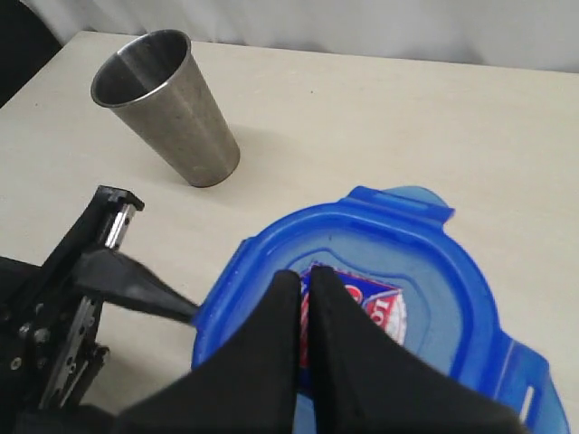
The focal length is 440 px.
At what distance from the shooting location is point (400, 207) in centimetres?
13.5

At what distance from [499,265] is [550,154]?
0.10m

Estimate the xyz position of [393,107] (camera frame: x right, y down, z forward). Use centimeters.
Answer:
(9.8, -8.6, 41.5)

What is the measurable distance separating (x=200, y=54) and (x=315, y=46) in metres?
0.16

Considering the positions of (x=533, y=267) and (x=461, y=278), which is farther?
(x=533, y=267)

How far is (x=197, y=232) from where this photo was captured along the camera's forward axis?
1.303ft

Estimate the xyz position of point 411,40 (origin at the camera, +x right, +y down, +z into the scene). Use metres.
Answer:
(0.120, -0.156, 0.439)

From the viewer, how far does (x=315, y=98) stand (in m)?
0.46

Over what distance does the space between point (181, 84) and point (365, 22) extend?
21.1 centimetres

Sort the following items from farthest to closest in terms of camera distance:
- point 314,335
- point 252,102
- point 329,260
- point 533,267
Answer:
point 252,102
point 533,267
point 329,260
point 314,335

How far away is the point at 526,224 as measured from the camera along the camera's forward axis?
0.31 meters

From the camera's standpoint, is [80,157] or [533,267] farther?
[80,157]

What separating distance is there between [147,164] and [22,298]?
0.991 feet

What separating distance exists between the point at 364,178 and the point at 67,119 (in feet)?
1.36

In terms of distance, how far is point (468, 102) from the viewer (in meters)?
0.39

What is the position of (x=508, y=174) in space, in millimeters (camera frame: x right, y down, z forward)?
(164, -19, 335)

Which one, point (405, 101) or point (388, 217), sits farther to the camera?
point (405, 101)

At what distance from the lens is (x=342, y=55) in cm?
48.4

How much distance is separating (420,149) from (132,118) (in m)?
0.23

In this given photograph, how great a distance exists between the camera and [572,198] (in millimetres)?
309

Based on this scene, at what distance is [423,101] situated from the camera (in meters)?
0.41

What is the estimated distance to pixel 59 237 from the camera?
0.45m

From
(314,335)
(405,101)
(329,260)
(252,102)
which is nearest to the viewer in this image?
(314,335)
